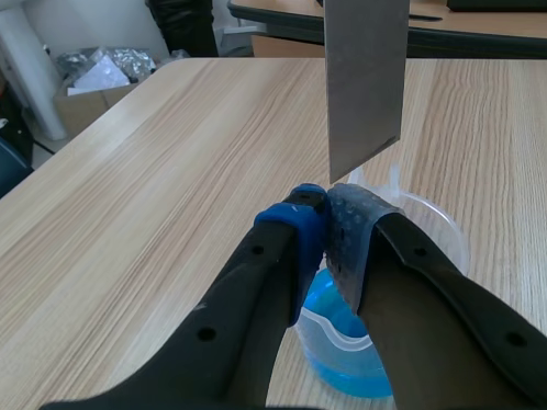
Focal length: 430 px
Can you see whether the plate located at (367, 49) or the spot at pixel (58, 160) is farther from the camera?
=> spot at pixel (58, 160)
